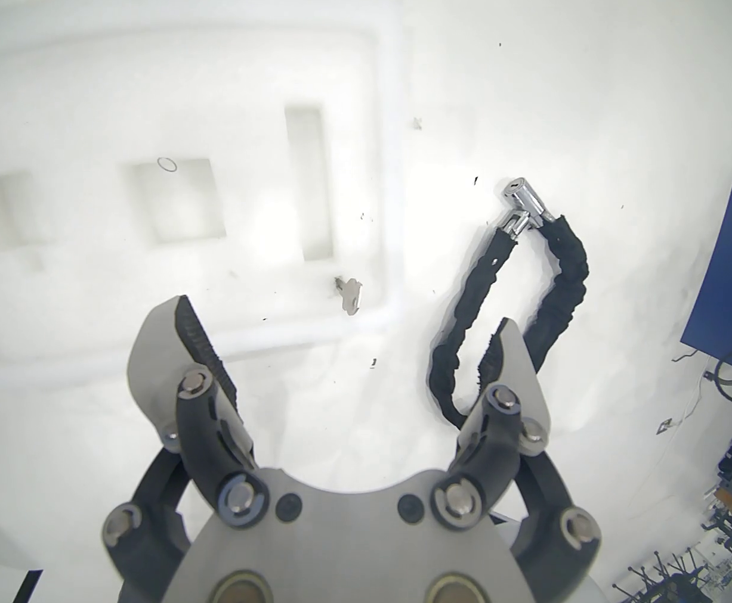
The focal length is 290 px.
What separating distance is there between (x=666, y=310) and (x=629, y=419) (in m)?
0.210

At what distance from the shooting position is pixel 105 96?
0.126m

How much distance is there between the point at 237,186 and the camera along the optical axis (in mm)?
163

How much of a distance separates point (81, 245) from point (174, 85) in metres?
0.101

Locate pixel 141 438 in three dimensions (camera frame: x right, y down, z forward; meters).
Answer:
(-0.202, 0.124, 0.236)

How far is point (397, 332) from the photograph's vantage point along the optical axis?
27.2 cm

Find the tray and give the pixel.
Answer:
(79, 108)

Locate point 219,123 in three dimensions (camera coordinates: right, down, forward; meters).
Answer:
(-0.079, -0.097, 0.149)

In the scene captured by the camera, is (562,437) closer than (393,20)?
No

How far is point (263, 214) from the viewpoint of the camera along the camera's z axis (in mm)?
172

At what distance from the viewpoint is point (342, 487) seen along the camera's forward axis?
330 millimetres

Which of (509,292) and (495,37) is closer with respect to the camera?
(495,37)

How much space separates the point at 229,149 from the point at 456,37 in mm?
181

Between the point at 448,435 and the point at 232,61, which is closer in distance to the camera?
the point at 232,61

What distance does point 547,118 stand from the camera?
0.241 meters

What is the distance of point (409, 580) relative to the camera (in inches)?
1.88

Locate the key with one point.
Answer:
(351, 295)

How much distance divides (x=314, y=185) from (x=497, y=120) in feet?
0.544

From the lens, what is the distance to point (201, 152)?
0.151m
